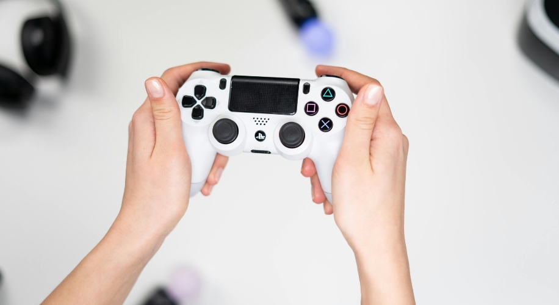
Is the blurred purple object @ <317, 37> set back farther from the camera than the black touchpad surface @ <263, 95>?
Yep
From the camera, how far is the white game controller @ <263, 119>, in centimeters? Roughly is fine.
46 cm, roughly.
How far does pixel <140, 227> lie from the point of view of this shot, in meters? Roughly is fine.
0.44 m from the camera.
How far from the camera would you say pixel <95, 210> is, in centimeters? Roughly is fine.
Estimated at 61 cm.
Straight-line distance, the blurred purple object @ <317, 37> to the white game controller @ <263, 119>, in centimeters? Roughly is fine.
Roughly 20 cm in a straight line.
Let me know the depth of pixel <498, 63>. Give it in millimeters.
The depth is 609 mm.
